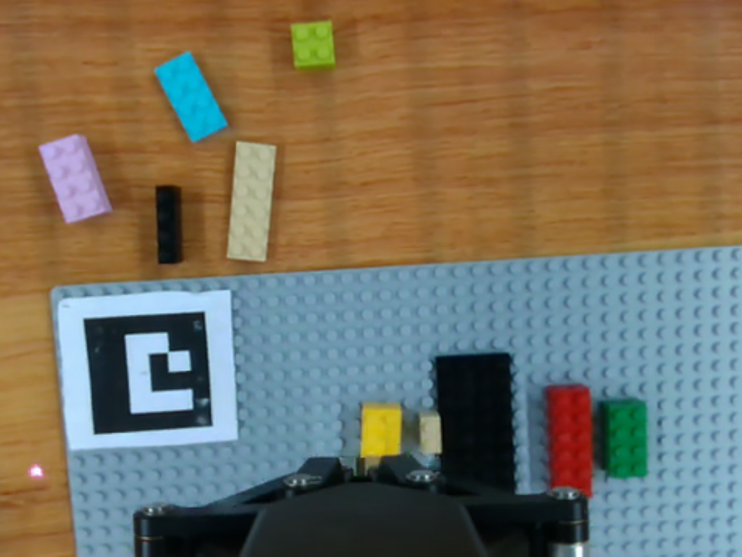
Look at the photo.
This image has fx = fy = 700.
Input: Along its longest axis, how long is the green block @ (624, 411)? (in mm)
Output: Roughly 33 millimeters at its longest.
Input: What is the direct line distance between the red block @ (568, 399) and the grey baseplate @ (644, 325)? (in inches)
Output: Somewhere around 2 inches.
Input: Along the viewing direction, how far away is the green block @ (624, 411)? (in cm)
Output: 30 centimeters.
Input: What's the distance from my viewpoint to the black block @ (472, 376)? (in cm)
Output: Looks like 30 centimeters.
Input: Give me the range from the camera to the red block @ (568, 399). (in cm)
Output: That's 30 centimeters.
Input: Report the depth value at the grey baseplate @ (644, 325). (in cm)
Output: Its depth is about 31 centimeters.
